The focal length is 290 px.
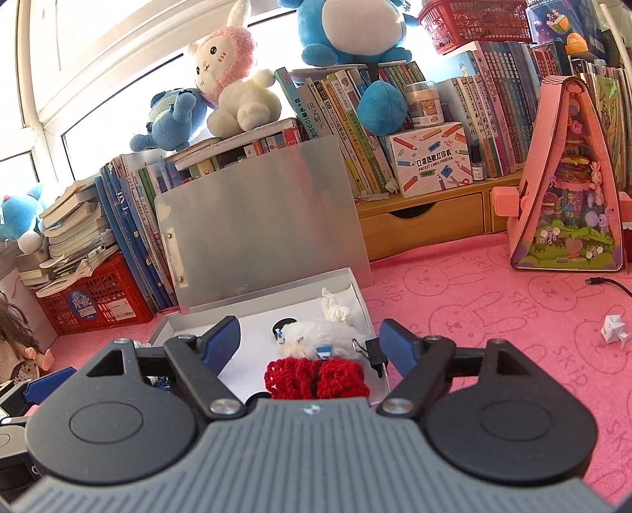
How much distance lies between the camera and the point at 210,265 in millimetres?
449

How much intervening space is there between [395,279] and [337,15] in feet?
1.384

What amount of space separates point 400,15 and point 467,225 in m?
0.395

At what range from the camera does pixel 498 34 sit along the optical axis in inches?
12.92

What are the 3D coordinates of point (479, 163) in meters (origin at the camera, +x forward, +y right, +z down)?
(0.390, 0.259, -0.136)

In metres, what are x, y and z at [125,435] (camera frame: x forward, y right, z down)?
(0.040, -0.036, 0.036)

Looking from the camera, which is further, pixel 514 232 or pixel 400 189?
pixel 400 189

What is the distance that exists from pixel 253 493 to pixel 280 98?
1.725 feet

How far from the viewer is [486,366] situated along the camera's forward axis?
0.069 meters

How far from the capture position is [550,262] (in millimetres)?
293

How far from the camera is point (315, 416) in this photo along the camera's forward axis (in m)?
0.054

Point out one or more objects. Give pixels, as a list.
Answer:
- crumpled white tissue (335, 310)
- small crumpled white paper (612, 330)
- black binder clip (373, 351)
- pink triangular toy house (568, 190)

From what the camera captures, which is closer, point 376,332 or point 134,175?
point 376,332

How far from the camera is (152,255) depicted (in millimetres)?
465

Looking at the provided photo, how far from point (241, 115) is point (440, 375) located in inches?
17.83

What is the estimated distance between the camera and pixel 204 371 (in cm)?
6.9

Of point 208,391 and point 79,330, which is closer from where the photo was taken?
point 208,391

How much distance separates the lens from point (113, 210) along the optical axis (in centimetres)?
43.1
